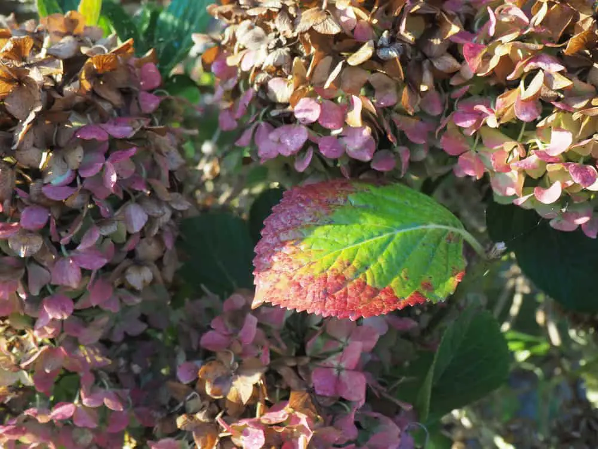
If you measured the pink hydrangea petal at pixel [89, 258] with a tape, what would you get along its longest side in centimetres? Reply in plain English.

The longest side of the pink hydrangea petal at pixel [89, 258] is approximately 1.8 centimetres.

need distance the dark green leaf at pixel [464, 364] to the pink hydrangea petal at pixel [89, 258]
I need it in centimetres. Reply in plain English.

The real-world distance between the dark green leaf at pixel [464, 364] and the pink hydrangea petal at pixel [89, 258] is approximately 22.1 centimetres.

